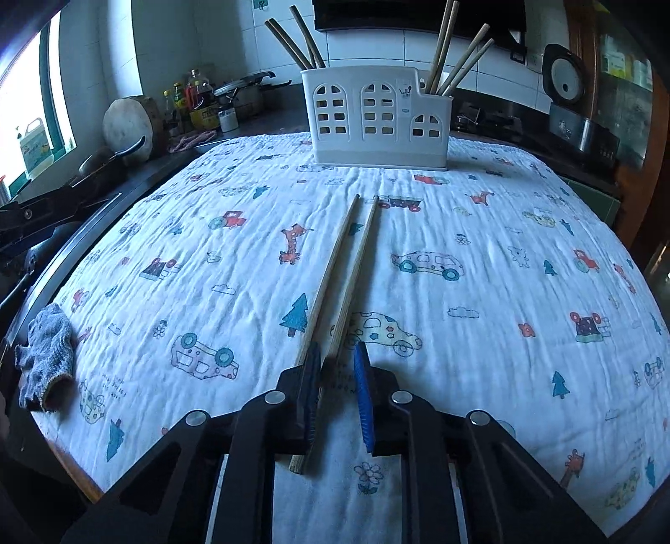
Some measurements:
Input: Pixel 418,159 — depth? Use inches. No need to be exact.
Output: Around 12 inches.
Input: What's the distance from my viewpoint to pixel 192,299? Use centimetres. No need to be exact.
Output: Around 18 centimetres.
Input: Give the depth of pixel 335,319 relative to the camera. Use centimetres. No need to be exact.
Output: Around 15 centimetres.
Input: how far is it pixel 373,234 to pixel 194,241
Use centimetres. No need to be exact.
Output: Around 17 centimetres.
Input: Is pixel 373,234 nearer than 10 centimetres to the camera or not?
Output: No.
